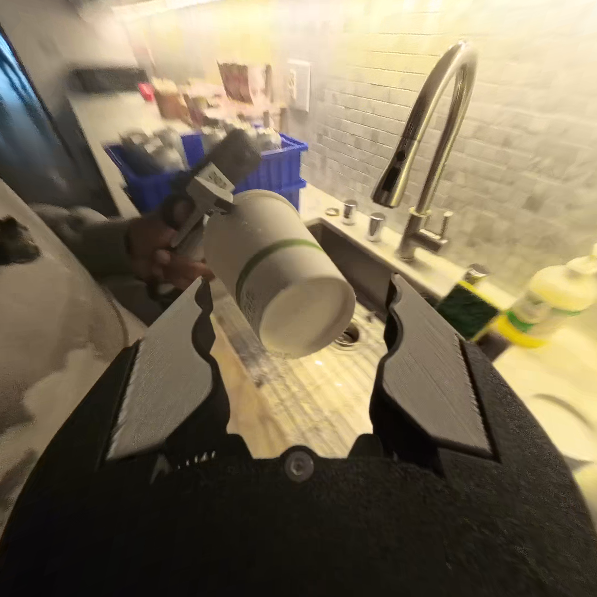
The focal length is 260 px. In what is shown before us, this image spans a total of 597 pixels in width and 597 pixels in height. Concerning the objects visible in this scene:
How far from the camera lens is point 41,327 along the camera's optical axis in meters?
0.16

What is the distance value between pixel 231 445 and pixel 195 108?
139.5 centimetres

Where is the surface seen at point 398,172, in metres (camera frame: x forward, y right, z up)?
(0.345, 0.133, 0.168)

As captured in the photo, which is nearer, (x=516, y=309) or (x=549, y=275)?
(x=549, y=275)

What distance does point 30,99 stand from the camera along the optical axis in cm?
271.8

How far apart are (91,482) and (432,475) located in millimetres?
68

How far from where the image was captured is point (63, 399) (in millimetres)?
156

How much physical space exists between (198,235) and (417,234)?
0.49 metres

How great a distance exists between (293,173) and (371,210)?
255 mm

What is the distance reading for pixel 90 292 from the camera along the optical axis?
23.3 centimetres

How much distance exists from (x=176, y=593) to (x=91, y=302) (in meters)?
0.25

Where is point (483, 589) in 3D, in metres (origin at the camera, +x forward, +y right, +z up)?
(0.038, 0.027, -0.042)

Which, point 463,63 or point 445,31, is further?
point 445,31

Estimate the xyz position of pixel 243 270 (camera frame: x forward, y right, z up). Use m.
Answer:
(0.156, -0.033, 0.017)

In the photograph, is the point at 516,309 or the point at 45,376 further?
the point at 516,309

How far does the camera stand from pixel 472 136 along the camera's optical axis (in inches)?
19.43

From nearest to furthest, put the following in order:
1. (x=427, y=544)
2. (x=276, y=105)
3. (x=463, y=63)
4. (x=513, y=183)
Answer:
(x=427, y=544), (x=463, y=63), (x=513, y=183), (x=276, y=105)

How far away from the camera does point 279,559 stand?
41mm

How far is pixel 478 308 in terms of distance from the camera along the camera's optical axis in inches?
19.11

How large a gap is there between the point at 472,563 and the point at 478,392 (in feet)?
0.13

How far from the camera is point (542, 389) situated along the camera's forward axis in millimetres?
400

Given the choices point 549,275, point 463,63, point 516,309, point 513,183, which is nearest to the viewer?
point 463,63

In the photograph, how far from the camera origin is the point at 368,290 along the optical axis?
755 millimetres
